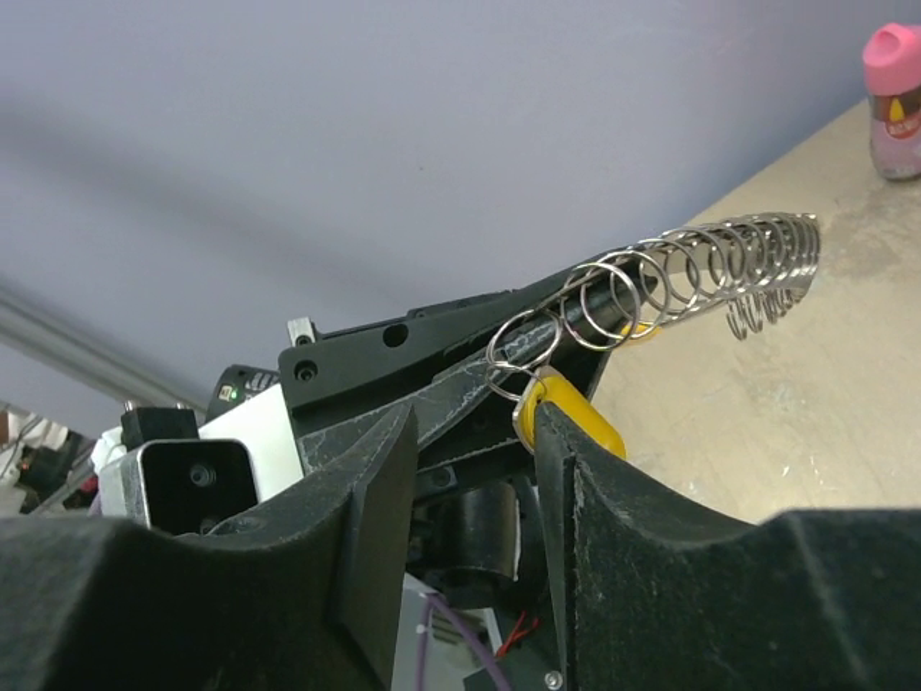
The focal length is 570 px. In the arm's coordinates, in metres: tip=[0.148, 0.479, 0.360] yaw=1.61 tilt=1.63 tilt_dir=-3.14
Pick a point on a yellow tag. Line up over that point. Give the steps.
Yellow tag: pixel (549, 387)
Spot straight below the gripper: (770, 679)
Offset right in the image ≈ 0.014 m, after correcting for the viewing angle (in raw pixels, the point is left of the landing spot)
Offset up in the image ≈ 0.017 m
Image right, in the arm's axes = (cos(yaw), sin(yaw)) = (cos(1.61), sin(1.61)) = (-0.039, 0.999)
Image up, in the arm's axes = (-sin(yaw), cos(yaw)) = (-0.999, -0.039)
Move = offset right × image right + offset up × image up = 0.014 × (-0.039, 0.999) + 0.017 × (-0.999, -0.039) = (-0.018, 0.013) m
Goal = tip + move = (0.148, 0.479) + (-0.018, 0.013) = (0.130, 0.492) m
Distance to move = √((-0.018)² + 0.013²) = 0.022 m
Lined up already (within 0.02 m)? 0.022 ≥ 0.02, so no
